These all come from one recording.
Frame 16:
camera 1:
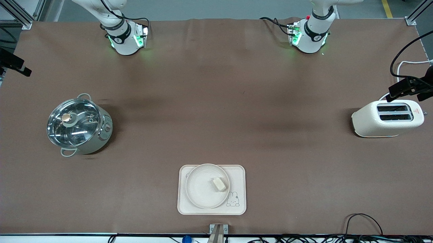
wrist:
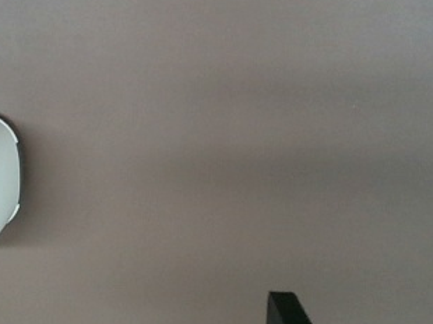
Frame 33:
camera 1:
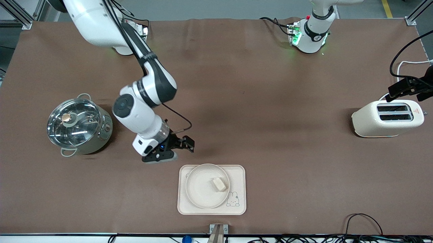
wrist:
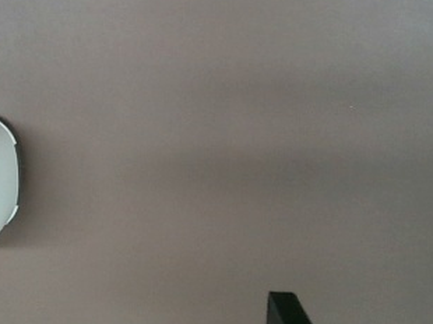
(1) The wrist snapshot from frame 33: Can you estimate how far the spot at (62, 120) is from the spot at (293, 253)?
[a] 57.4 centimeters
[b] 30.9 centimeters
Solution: [b] 30.9 centimeters
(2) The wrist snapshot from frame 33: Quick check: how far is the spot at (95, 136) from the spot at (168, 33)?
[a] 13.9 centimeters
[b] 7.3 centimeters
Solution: [a] 13.9 centimeters
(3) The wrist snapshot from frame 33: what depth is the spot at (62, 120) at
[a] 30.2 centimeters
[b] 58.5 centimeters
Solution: [b] 58.5 centimeters
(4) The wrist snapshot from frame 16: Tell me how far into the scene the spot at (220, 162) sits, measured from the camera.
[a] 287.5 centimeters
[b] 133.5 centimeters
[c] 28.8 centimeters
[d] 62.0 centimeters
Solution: [d] 62.0 centimeters
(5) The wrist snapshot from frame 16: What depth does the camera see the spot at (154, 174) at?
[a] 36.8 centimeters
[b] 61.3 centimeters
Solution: [b] 61.3 centimeters
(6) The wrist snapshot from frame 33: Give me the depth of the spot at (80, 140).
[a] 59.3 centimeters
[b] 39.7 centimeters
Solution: [a] 59.3 centimeters
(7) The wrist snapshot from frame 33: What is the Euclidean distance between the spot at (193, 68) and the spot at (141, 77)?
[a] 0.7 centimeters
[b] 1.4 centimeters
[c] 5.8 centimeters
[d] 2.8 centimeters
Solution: [c] 5.8 centimeters
